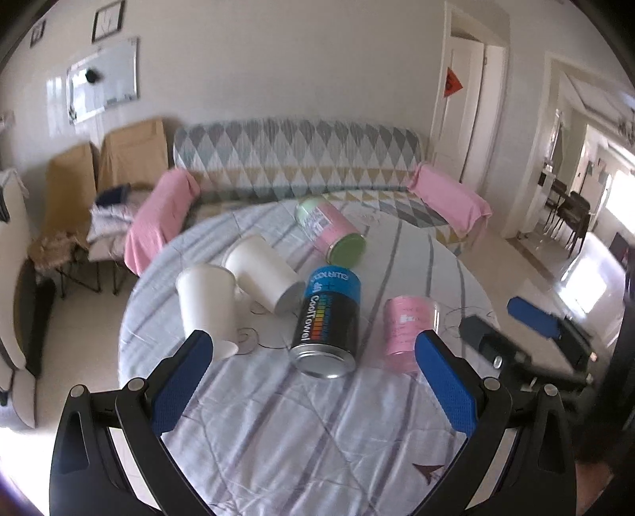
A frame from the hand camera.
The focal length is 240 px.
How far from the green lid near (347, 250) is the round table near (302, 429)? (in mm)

~236 millimeters

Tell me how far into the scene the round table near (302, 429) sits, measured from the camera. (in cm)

~18.2 centimeters

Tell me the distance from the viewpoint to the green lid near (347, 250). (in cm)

~33.9 centimeters

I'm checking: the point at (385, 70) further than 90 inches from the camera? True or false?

False

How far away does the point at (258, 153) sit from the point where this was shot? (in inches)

~47.2 inches

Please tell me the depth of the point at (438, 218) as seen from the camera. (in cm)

~122.9 centimeters

